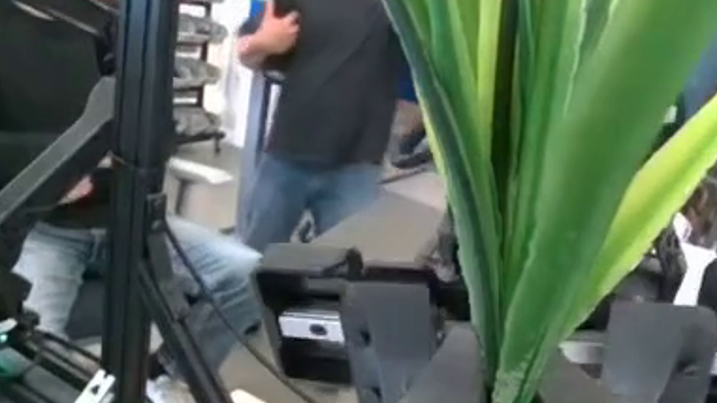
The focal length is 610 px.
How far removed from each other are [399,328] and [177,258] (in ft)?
1.316

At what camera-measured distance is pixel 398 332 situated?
0.608 ft

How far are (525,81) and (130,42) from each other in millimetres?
455

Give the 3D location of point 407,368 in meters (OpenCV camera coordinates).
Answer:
(0.015, 0.051, 0.184)

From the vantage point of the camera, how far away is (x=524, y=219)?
7.9 centimetres

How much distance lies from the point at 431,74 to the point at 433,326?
116mm

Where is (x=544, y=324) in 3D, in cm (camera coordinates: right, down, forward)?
(2.5, 1.6, 7.8)

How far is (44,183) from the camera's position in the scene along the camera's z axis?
0.723m

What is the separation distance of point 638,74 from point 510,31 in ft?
0.061

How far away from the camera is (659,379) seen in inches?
6.29

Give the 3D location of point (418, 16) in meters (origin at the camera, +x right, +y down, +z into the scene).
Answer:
(0.008, -0.024, 0.080)

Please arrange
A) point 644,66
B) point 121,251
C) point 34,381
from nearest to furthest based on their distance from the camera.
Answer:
1. point 644,66
2. point 121,251
3. point 34,381

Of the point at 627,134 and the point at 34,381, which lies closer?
the point at 627,134

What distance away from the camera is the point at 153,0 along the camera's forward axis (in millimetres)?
469

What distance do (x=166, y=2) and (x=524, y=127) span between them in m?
0.439

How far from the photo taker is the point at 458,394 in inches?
2.94

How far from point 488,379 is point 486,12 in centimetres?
4.9

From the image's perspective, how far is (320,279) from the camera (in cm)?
20.8

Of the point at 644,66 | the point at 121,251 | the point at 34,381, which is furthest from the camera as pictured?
the point at 34,381

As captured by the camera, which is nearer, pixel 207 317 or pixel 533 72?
pixel 533 72

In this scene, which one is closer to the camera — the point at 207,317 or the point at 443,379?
the point at 443,379

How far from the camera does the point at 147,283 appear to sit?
53.2cm

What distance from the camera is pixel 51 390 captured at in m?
0.683
